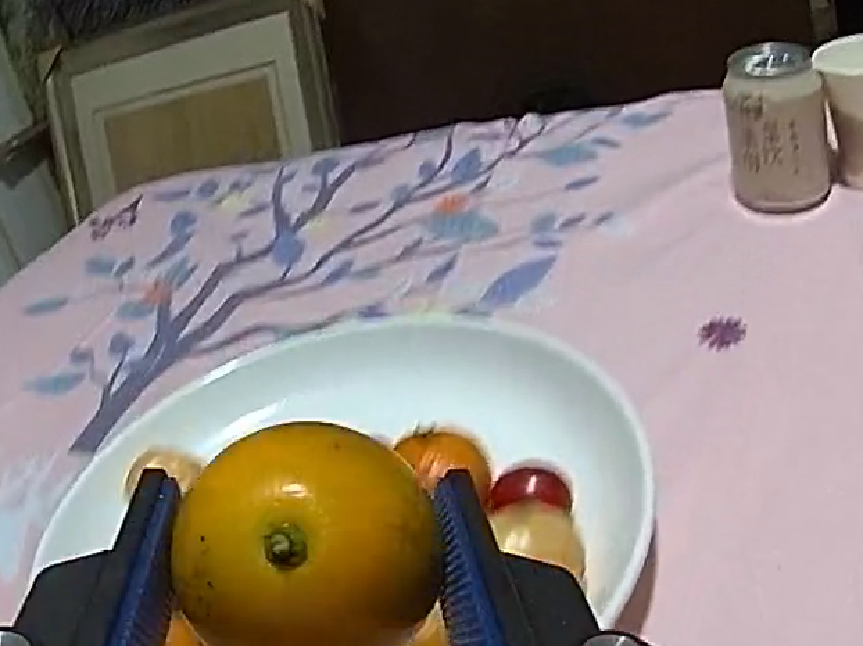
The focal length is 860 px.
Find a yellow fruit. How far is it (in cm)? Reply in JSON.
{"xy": [307, 549], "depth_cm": 9.7}
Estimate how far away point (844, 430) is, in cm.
30.2
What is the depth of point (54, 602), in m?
0.091
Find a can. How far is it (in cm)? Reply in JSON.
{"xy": [777, 106], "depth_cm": 43.3}
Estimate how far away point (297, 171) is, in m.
0.766
